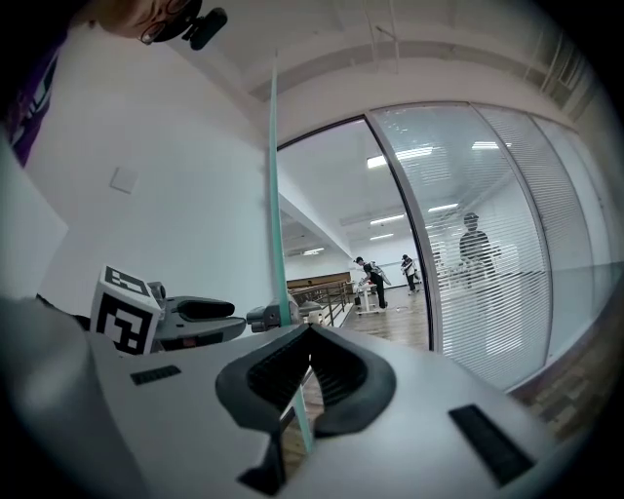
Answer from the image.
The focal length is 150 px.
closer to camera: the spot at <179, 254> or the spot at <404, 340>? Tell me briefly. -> Looks like the spot at <179, 254>.
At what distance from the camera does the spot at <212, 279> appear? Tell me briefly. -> Roughly 22.9 inches.
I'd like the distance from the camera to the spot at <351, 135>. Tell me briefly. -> Roughly 76.7 inches from the viewpoint.
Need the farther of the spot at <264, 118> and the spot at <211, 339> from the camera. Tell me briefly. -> The spot at <264, 118> is the more distant one.
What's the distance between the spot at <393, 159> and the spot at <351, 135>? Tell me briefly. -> About 65.8 inches, straight-line.
